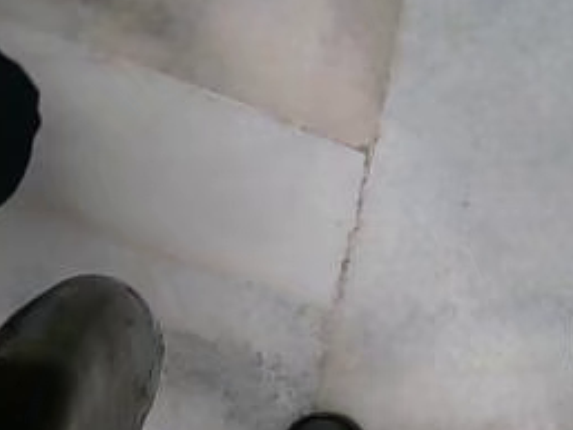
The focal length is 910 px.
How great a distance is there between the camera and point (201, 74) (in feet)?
2.15

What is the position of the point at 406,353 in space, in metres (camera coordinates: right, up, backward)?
(0.083, -0.096, -0.619)

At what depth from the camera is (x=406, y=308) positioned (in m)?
0.62

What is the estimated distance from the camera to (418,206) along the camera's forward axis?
0.63m

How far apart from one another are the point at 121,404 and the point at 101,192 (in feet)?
1.90

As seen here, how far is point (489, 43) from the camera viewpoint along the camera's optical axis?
0.64 metres

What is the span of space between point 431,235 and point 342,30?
0.16 metres

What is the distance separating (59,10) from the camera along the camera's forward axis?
2.203 feet

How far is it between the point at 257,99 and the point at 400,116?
10.1 cm

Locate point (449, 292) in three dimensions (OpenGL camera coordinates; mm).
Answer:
(111, -55, -622)

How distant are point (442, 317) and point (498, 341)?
40 mm

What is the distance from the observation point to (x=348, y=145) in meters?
0.64

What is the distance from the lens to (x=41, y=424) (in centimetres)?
6.5

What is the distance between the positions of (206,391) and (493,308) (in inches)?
8.12

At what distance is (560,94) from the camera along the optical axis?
633 millimetres

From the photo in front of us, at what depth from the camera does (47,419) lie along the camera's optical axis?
0.216 feet

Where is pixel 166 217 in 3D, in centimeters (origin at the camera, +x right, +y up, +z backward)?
(-8.6, -0.3, -64.5)

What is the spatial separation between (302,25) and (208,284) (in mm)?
194
